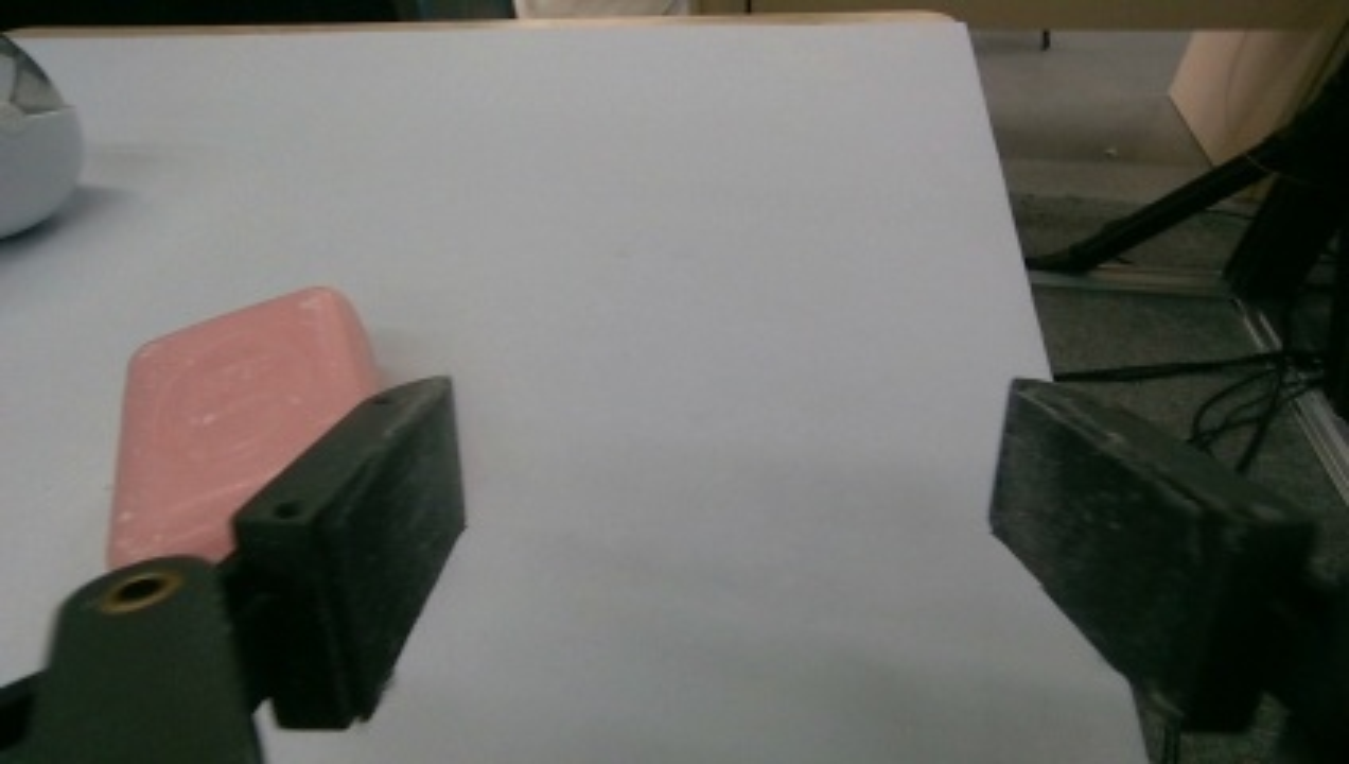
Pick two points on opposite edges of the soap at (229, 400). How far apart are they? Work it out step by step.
Actual size ≈ 7.1 cm
Edge pixels: (110, 530), (332, 289)
Size in pixels = √((332 - 110)² + (530 - 289)²) = 328 px
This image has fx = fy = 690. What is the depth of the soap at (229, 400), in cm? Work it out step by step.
Depth = focal length × actual size / size in pixels = 690 × 7.1 / 328 = 14.9 cm
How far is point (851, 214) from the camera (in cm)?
22.5
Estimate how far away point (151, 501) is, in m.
0.127
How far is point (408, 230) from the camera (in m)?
0.248
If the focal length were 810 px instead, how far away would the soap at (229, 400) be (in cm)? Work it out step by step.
Depth = focal length × actual size / size in pixels = 810 × 7.1 / 328 = 17.5 cm
